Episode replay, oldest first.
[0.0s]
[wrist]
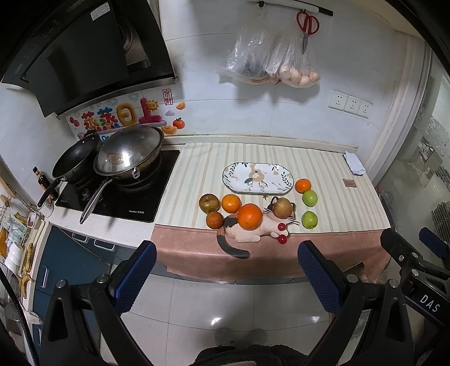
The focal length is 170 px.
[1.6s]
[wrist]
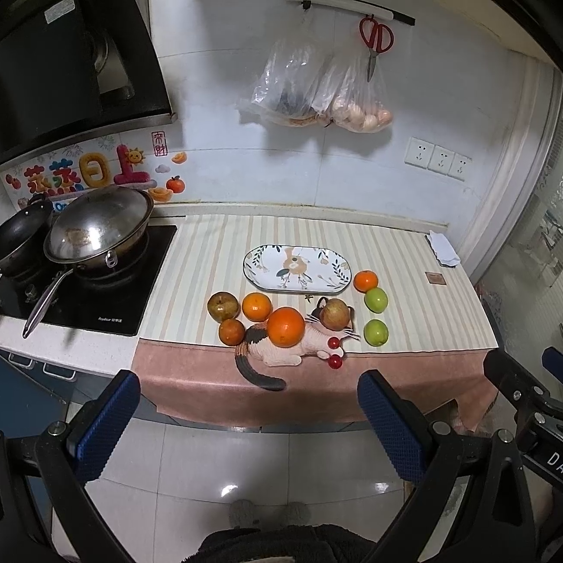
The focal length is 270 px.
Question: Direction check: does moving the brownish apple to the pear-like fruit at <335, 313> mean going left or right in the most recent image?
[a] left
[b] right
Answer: b

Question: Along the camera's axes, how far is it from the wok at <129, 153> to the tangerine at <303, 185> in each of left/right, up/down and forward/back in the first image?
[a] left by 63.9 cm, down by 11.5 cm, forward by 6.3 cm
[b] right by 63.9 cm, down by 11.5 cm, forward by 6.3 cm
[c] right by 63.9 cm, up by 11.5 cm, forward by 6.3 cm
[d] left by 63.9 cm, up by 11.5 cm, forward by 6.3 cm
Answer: b

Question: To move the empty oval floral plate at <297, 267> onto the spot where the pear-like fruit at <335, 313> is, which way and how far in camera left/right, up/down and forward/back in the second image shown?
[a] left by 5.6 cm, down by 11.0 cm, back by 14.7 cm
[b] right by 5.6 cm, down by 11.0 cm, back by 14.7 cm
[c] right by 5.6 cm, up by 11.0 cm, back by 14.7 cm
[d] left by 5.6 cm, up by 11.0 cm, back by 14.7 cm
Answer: b

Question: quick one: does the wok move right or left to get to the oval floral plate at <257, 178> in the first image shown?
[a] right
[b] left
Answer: a

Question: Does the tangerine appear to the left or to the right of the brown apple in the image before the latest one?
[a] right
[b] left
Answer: a

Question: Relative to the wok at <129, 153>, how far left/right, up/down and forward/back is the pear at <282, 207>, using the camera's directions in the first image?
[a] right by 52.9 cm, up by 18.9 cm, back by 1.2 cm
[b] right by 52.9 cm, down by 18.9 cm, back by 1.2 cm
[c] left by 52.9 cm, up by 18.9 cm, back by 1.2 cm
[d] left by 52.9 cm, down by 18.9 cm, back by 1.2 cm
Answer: b

